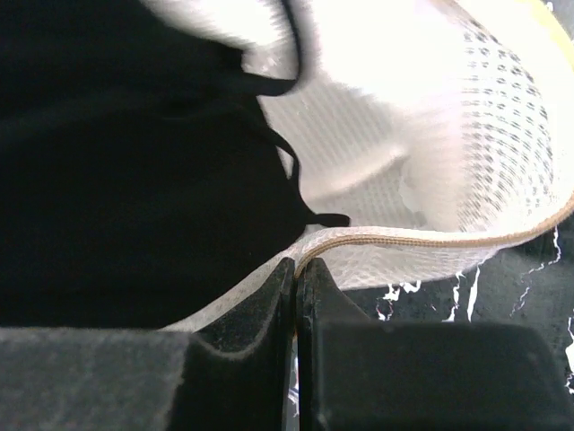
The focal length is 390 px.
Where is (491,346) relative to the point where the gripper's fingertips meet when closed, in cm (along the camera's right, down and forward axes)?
(1.3, -0.7, -11.7)

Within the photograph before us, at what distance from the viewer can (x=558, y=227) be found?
184 millimetres

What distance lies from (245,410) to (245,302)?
0.046 meters

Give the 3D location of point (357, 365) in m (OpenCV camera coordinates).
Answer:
(0.006, 0.013, 0.033)

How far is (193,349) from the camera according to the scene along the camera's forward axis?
38 millimetres

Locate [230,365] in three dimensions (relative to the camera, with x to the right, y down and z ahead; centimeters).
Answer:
(-0.6, 1.7, 4.4)

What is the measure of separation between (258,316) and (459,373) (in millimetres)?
64

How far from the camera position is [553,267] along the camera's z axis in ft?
0.618

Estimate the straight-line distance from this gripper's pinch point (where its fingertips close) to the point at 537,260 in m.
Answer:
0.135

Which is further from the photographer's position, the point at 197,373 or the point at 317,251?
the point at 317,251

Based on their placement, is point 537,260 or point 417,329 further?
point 537,260

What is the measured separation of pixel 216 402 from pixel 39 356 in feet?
0.067

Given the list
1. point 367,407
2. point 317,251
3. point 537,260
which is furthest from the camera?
point 537,260

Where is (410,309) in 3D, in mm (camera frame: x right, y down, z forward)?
(81, 61, 248)

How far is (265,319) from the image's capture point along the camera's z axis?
88 mm

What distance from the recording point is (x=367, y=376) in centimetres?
3.2

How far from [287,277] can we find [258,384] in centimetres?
6.4

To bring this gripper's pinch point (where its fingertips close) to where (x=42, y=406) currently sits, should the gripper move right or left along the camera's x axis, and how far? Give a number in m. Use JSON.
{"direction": "left", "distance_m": 0.024}

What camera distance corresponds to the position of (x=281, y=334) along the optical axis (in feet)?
0.309

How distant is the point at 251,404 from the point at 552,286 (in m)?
0.198

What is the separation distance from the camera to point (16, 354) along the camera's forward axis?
0.035m

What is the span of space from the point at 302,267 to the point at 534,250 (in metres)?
0.140

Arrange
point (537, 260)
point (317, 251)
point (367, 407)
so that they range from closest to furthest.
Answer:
1. point (367, 407)
2. point (317, 251)
3. point (537, 260)

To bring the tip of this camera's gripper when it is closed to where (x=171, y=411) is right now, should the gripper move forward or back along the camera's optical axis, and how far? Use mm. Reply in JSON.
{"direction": "back", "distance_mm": 115}

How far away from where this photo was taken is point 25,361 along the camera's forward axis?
35 millimetres

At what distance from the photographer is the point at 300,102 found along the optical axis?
8.95 inches
